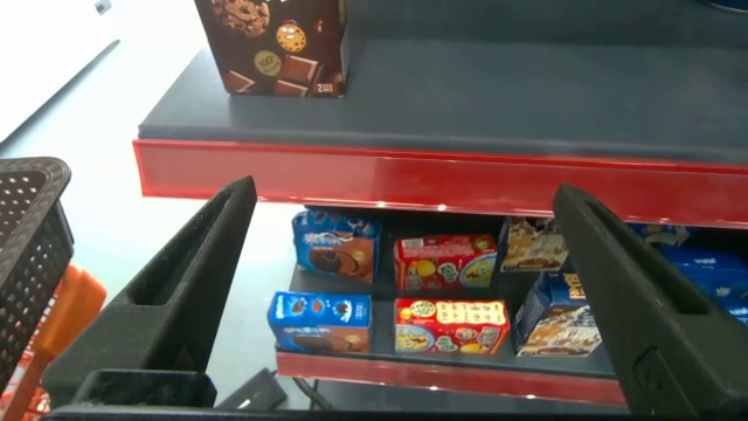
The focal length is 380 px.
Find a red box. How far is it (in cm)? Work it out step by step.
Pixel: (448, 326)
Edge pixels: (396, 325), (508, 327)
Size in pixels = sqrt((508 - 396)^2 + (327 - 325)^2) = 112 px
Actual size: about 14.4 cm
Depth = focal length * actual size / size in pixels = 380 * 14.4 / 112 = 48.9 cm
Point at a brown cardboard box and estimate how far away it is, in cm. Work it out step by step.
Pixel: (276, 39)
Edge pixels: (212, 48), (344, 48)
Size in pixels = 344 - 212 = 132 px
Actual size: about 8.9 cm
Depth = focal length * actual size / size in pixels = 380 * 8.9 / 132 = 25.6 cm
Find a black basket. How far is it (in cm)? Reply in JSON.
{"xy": [35, 177], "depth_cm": 31.6}
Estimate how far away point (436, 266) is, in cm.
57.3
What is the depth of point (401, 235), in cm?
61.1
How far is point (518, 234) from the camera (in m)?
0.569
